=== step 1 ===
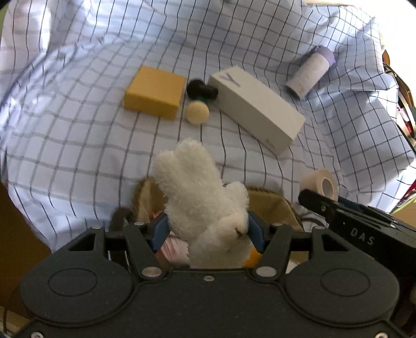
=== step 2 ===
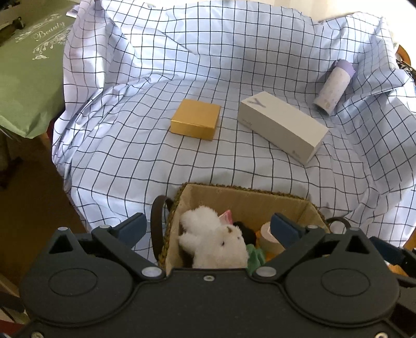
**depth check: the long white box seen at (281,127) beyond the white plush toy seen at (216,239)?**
Yes

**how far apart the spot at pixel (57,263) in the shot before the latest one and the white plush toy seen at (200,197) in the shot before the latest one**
0.100 metres

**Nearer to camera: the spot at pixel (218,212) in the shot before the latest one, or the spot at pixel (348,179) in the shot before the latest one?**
The spot at pixel (218,212) in the shot before the latest one

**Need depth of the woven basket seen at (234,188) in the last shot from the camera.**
0.307 metres

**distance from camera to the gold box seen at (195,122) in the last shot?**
0.361 metres

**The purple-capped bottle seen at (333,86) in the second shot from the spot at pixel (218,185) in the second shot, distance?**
0.443 metres

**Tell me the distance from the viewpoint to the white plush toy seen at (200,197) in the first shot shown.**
0.134 metres

